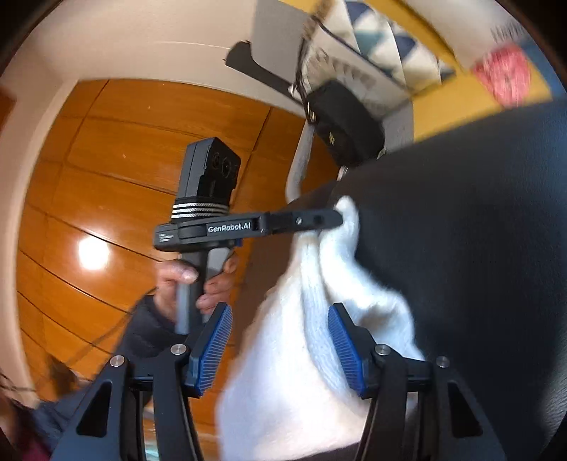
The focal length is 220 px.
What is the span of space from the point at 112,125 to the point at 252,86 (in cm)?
100.6

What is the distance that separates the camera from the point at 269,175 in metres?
1.231

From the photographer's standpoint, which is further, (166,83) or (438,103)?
(166,83)

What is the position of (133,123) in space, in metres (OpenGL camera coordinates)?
(-0.966, 0.831, -1.033)

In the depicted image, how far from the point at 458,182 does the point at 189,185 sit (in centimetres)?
21.9

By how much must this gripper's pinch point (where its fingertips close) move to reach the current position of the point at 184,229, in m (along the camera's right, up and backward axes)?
(-0.082, 0.053, -0.047)

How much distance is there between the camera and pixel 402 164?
17.2cm

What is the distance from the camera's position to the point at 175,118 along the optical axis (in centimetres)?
110.8

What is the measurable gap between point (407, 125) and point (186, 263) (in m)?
0.576

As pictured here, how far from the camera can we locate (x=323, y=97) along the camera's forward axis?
18.18 inches

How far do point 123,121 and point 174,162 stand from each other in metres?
0.567

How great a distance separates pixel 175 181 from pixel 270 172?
56.2cm

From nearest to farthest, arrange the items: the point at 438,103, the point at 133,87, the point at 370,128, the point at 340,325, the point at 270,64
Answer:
the point at 340,325 < the point at 438,103 < the point at 370,128 < the point at 270,64 < the point at 133,87

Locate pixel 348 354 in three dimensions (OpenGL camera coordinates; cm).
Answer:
(3.0, -4.5, -8.2)

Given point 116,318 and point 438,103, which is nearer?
point 438,103

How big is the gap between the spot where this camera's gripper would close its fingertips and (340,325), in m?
0.043

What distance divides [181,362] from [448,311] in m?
0.141

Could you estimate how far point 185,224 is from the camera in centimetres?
17.5

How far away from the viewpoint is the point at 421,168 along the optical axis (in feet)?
0.476

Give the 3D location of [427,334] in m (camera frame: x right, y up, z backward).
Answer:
(0.093, -0.054, -0.106)

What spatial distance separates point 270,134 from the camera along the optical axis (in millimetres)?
1233

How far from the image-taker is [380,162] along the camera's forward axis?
0.706ft

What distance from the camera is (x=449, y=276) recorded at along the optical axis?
4.05 inches

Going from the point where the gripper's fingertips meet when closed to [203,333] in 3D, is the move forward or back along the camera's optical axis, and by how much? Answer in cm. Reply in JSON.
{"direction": "back", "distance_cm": 4.0}

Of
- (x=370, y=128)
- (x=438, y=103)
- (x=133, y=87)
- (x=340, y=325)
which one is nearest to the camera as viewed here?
(x=340, y=325)

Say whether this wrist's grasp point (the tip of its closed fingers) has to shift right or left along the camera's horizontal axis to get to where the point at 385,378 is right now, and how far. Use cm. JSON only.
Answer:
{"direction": "right", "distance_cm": 3.5}

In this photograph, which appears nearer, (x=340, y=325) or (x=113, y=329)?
(x=340, y=325)
